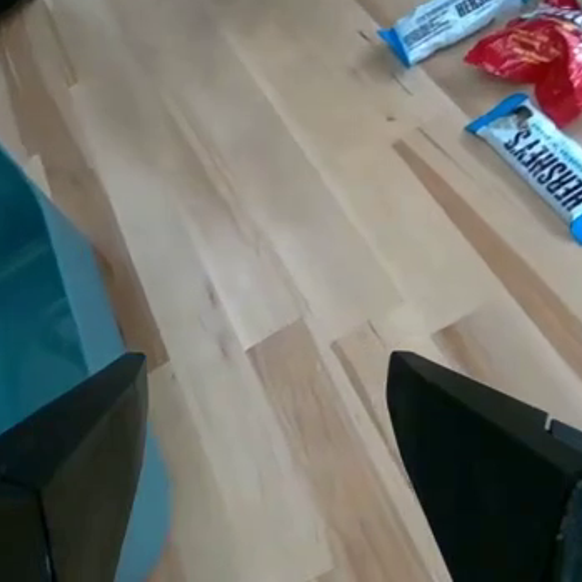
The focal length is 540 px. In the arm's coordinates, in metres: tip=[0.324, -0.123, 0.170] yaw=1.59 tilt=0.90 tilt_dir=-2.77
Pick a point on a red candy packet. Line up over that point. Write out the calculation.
Red candy packet: pixel (564, 49)
Where the gripper would land: (395, 478)
Gap right in the picture ≈ 0.117 m
Gap up in the picture ≈ 0.204 m
Picture right, in the arm's axes = (cos(yaw), sin(yaw)) = (cos(1.59), sin(1.59)) = (-0.019, 1.000)
Picture up, in the arm's axes = (-sin(yaw), cos(yaw)) = (-1.000, -0.019)
Move = gap right · picture right + gap up · picture up = 0.117 · (-0.019, 1.000) + 0.204 · (-1.000, -0.019) = (-0.206, 0.113) m
Goal = tip + move = (0.324, -0.123) + (-0.206, 0.113) = (0.118, -0.010) m
Distance to move = √((-0.206)² + 0.113²) = 0.235 m
Lined up before moving (within 0.02 m)? 0.235 ≥ 0.02, so no
